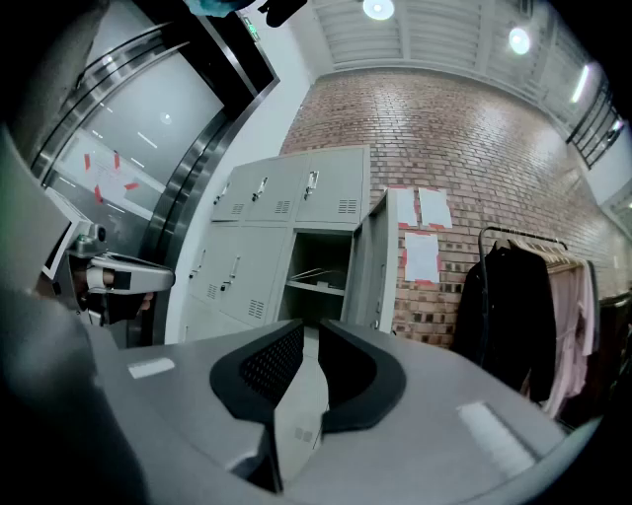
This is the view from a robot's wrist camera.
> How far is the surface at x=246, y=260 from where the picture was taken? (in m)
0.614m
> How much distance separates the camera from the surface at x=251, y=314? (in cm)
52.8cm
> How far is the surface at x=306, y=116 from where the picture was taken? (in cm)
162.5cm
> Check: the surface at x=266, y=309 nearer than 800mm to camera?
yep
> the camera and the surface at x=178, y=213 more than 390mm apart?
yep
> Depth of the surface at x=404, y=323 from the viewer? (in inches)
26.7in
